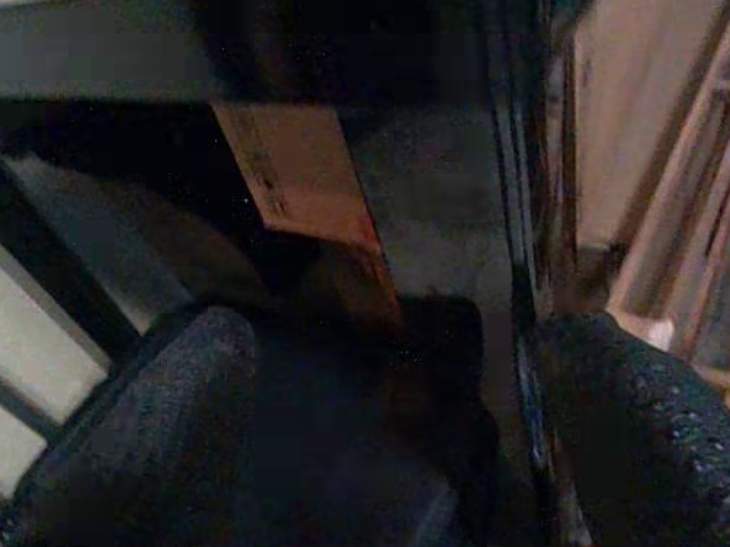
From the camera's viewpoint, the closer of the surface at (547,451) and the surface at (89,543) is the surface at (89,543).
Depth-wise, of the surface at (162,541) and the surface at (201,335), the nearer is the surface at (162,541).
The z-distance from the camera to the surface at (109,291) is 85.9 cm.
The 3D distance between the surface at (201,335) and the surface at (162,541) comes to 3.4 cm.
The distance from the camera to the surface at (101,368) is 91.7 cm.
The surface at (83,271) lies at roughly 82.2 cm from the camera.
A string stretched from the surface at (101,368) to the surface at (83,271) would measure 18.1 cm.
